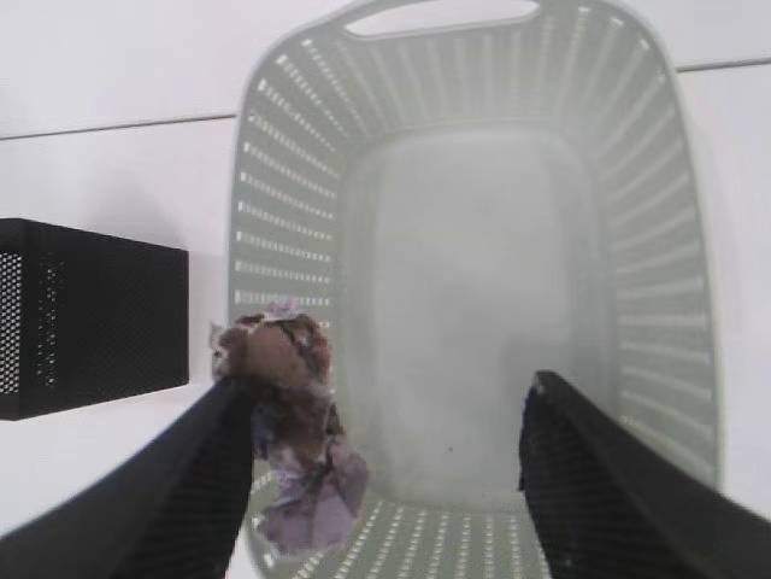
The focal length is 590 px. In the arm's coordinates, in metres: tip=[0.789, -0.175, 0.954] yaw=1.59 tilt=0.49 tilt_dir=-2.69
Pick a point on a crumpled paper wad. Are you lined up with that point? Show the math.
Crumpled paper wad: pixel (292, 416)
Going straight down, the gripper lands at: (449, 324)
Error right in the image ~ -0.018 m
Error up in the image ~ -0.005 m
Image right, in the arm's axes = (cos(yaw), sin(yaw)) = (cos(1.59), sin(1.59)) = (-0.019, 1.000)
Image up, in the arm's axes = (-sin(yaw), cos(yaw)) = (-1.000, -0.019)
Move = error right * image right + error up * image up = -0.018 * (-0.019, 1.000) + (-0.005) * (-1.000, -0.019) = (0.005, -0.018) m
Goal = tip + move = (0.789, -0.175) + (0.005, -0.018) = (0.794, -0.193) m
Distance to move = sqrt(0.005**2 + (-0.018)**2) = 0.019 m
Lined up (within 0.02 m)? 0.019 < 0.02, so yes
